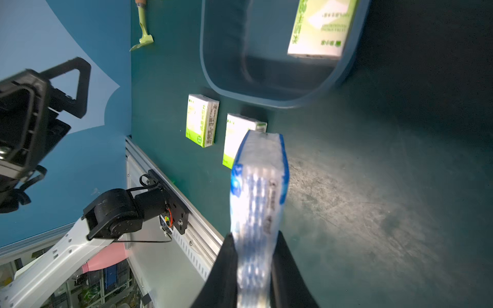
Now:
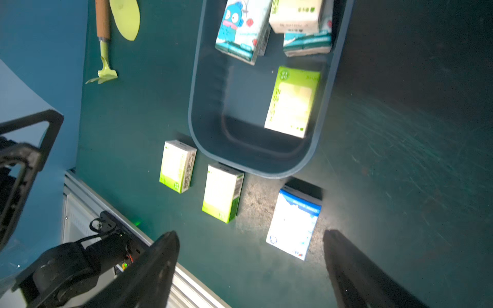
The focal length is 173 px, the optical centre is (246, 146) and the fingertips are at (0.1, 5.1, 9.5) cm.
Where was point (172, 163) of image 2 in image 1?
[194, 115]
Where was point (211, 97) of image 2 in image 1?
[228, 31]
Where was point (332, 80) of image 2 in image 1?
out of view
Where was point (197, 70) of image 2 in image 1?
out of view
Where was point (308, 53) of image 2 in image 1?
out of view
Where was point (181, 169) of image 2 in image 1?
[203, 121]
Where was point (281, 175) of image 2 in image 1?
[303, 100]
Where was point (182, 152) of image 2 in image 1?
[203, 102]
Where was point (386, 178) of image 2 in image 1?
out of view
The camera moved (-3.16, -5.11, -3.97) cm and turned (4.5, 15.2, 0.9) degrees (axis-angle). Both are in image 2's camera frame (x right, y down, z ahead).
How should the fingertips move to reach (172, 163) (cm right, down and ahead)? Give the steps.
Match in image 1: (194, 115)
Lens distortion: small, but non-square pixels can throw off triangulation
Depth ≈ 29.9 cm
Right of the camera ≈ -12.8 cm
Down from the camera ≈ 2.7 cm
Offset = (right, down, depth) - fingertips = (-12.8, 2.7, 29.9) - (0.1, 5.1, 9.5) = (-12.9, -2.4, 20.4) cm
If I closed now, would that point be between the fingertips? no
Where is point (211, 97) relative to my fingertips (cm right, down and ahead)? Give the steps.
Match in image 1: (228, 31)
Lens distortion: small
Without the rotation = (228, 31) rotated by (-4.5, -15.2, -0.9) degrees = (179, 44)
Disparity in y = 44 - 97 = -53 px
Pixels from centre = 44 - 146 = -102 px
Depth = (focal length * move down - pixels from centre * move ahead) / disparity = (173 * (-5.11) - (-102) * (-3.97)) / (-53) = (-884.03 - 404.94) / (-53) = -1288.97 / (-53) = 24.3 cm
Right of the camera ≈ -4.9 cm
Down from the camera ≈ -6.4 cm
Offset = (right, down, depth) - fingertips = (-4.9, -6.4, 24.3) - (0.1, 5.1, 9.5) = (-5.0, -11.5, 14.8) cm
If I closed now, would that point be between the fingertips? no
